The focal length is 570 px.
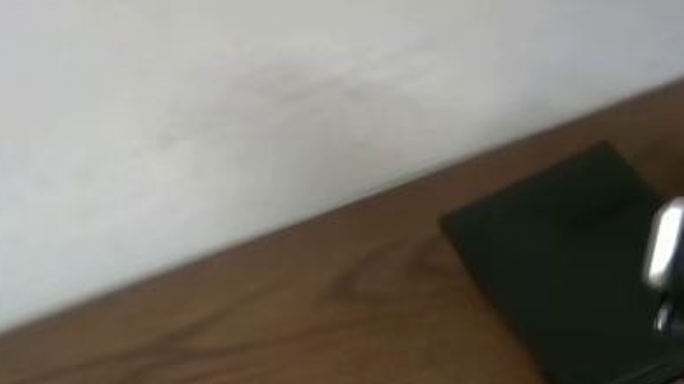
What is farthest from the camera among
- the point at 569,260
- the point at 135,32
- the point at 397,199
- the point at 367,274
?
the point at 397,199

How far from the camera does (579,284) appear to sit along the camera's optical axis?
19.68 inches

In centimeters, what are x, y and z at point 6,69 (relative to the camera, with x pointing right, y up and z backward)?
(-29.1, 10.6, -49.1)

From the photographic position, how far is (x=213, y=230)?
2.247 ft

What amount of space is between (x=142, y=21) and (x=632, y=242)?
474 millimetres

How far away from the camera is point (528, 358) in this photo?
0.510 meters

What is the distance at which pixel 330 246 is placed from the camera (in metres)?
0.633

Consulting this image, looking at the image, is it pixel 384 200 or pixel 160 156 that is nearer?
pixel 160 156

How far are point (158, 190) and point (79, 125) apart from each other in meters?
0.111

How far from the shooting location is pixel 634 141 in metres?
0.618

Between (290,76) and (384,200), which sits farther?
(384,200)

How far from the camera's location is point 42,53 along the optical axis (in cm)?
48.9

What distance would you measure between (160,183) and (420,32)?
312mm

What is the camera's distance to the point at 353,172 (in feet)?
2.191

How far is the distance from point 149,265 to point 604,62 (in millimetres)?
578

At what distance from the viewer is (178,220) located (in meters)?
0.659

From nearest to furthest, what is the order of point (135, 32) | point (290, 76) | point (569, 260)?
1. point (135, 32)
2. point (569, 260)
3. point (290, 76)

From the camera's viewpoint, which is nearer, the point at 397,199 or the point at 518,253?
the point at 518,253

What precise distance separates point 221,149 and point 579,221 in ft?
1.213

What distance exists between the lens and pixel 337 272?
611 mm

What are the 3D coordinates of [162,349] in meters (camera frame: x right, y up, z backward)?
(-0.197, -0.173, -0.606)

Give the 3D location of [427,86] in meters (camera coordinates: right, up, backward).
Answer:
(0.088, 0.109, -0.606)

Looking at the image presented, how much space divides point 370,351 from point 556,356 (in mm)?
178
